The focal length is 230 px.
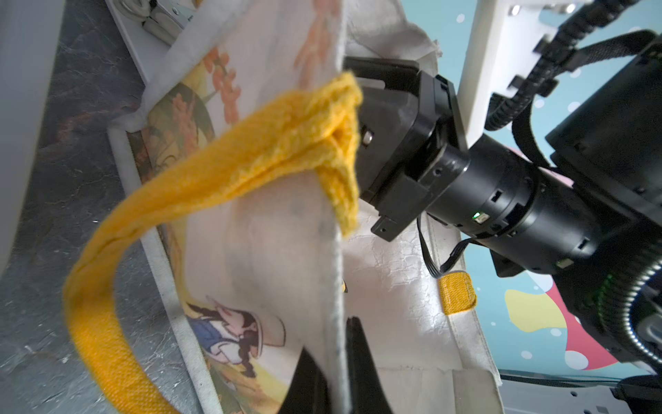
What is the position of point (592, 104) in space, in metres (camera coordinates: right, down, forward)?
(0.126, -0.044, 0.113)

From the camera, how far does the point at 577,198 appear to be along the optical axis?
12.9cm

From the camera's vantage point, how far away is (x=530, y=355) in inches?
22.14

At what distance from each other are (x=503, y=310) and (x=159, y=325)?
690 mm

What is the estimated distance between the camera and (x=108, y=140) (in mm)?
194

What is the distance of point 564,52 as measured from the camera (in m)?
0.094

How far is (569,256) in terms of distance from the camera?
0.432ft

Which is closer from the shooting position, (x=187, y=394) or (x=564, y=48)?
(x=564, y=48)

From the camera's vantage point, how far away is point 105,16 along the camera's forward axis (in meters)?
0.208

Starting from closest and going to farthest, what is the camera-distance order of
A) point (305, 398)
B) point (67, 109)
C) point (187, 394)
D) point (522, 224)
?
point (305, 398)
point (522, 224)
point (67, 109)
point (187, 394)

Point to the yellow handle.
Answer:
(251,154)

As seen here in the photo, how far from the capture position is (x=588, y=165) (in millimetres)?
111

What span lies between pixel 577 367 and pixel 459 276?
0.603m

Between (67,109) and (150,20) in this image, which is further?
(150,20)

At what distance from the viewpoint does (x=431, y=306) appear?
218 millimetres

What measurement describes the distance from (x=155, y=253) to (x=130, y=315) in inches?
1.82

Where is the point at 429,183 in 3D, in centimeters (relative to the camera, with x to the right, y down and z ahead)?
(4.3, -0.7, 10.6)

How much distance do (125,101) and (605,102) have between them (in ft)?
1.096
